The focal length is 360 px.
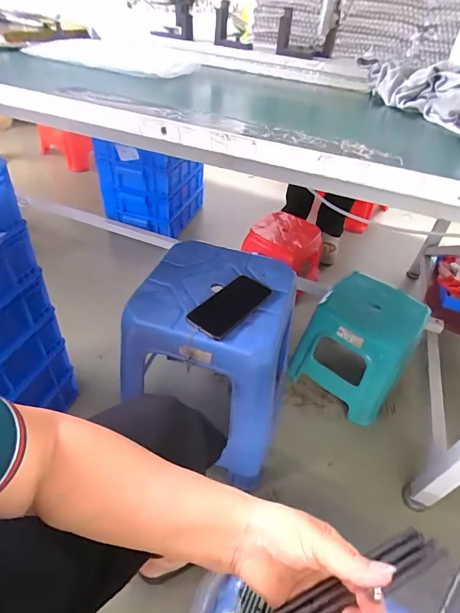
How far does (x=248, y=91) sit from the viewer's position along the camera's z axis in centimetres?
63.2

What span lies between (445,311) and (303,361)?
552 millimetres

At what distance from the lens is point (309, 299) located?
1274 mm

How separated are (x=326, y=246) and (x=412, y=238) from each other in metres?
0.513

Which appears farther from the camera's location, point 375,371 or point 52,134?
point 52,134

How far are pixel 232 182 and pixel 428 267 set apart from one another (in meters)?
0.998

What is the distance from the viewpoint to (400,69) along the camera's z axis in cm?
49.0

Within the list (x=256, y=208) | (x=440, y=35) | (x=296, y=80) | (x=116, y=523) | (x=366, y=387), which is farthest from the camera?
(x=256, y=208)

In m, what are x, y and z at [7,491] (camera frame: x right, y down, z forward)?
(-0.186, 0.155, 0.298)

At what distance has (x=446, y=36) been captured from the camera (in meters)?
0.698

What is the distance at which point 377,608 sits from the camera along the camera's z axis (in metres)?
0.263

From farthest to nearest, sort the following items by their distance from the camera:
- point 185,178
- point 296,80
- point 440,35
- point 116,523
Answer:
point 185,178, point 440,35, point 296,80, point 116,523

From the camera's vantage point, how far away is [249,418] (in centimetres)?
63.9

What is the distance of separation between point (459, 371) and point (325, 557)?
0.937 metres

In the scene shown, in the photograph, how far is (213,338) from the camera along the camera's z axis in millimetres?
571

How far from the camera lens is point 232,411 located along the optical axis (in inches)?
25.41

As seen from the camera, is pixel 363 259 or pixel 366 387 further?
pixel 363 259

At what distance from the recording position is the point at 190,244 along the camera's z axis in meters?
0.792

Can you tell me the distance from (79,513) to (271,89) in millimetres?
678

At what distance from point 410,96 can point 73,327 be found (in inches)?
56.74

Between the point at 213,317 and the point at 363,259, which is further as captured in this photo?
the point at 363,259

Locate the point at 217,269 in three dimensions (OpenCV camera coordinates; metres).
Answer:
(-0.027, -0.077, 0.729)

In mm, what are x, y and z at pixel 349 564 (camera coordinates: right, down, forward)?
(93, 199, 275)
